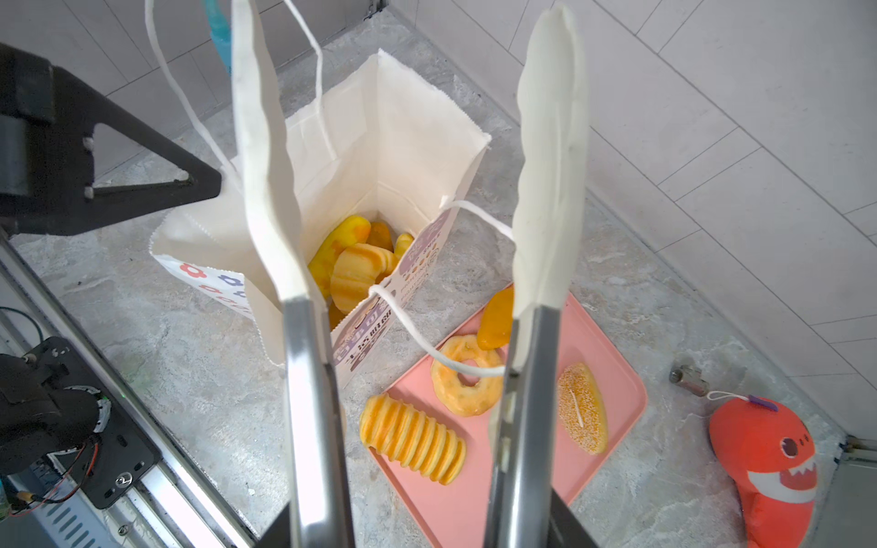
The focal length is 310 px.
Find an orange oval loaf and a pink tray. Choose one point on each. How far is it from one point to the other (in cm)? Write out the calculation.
Orange oval loaf: pixel (496, 318), depth: about 42.6 cm
Pink tray: pixel (474, 498), depth: about 41.3 cm
Difference in the image plane: about 22.6 cm
Depth difference = 42.6 - 41.3 = 1.3 cm
Straight-line distance = sqrt(difference in the image plane^2 + depth difference^2) = sqrt(22.6^2 + 1.3^2) = 22.6 cm
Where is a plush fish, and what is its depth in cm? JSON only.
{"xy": [768, 465], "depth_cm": 40.0}
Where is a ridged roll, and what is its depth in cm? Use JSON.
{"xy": [410, 439], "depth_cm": 38.3}
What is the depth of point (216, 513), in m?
0.369
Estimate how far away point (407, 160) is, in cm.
31.7
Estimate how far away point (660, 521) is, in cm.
44.6
